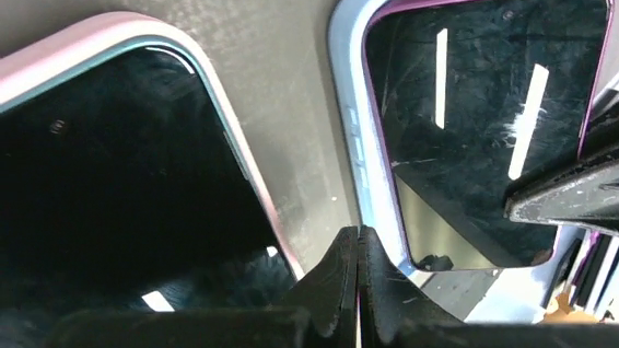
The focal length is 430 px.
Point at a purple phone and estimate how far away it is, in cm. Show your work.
Position in the image: (482, 70)
Edge pixels: (384, 144), (589, 110)
Apparent size = sqrt((589 - 384)^2 + (144 - 110)^2) = 208 px
Actual size: about 7.0 cm
Distance from the camera = focal length * actual size / apparent size = 430 * 7.0 / 208 = 14.5 cm
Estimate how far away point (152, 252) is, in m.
0.100
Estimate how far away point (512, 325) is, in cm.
3.4
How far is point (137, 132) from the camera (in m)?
0.085
